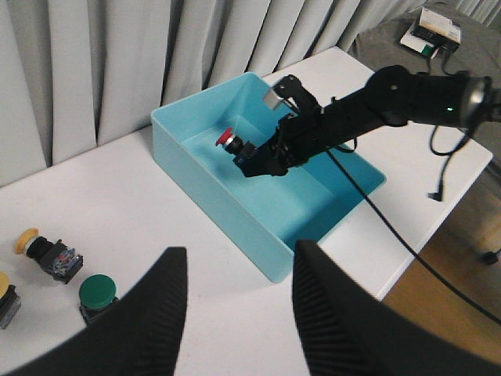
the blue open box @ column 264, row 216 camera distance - 635 mm
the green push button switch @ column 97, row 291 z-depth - 426 mm
